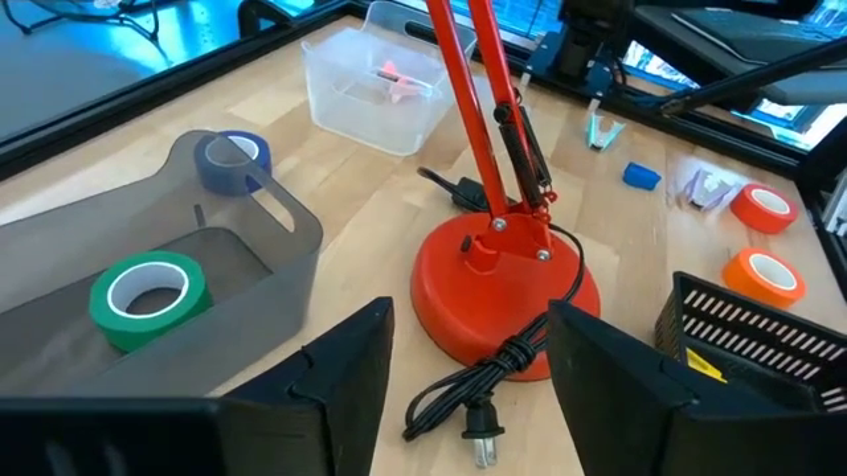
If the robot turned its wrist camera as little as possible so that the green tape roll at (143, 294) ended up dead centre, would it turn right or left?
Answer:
left
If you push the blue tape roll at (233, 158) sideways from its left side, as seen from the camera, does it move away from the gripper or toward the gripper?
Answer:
toward the gripper
